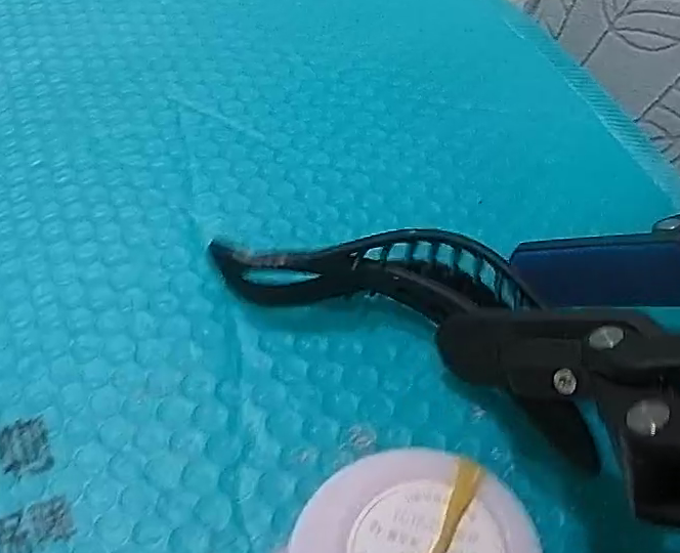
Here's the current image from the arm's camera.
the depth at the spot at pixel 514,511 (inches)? 4.8 inches.
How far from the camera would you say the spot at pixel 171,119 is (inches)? 7.8 inches.
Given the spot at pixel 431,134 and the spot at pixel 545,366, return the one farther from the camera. The spot at pixel 431,134.
